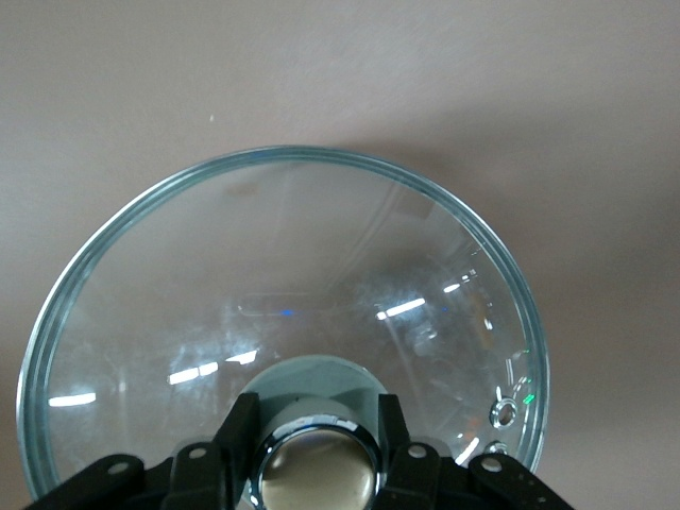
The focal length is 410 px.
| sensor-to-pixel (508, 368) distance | 22.5 centimetres |
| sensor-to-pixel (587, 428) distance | 27.2 centimetres |
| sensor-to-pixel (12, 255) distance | 26.5 centimetres |
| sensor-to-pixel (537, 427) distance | 20.7 centimetres |
